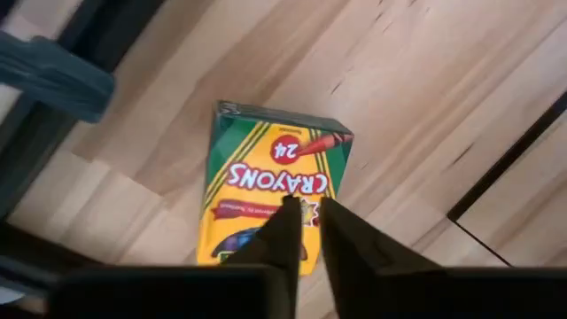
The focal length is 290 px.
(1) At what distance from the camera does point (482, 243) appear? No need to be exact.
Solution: about 249 millimeters
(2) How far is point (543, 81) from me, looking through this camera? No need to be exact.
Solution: about 196 millimeters
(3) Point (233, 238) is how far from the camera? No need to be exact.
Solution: about 160 millimeters
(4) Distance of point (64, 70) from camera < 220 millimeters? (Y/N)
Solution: Y
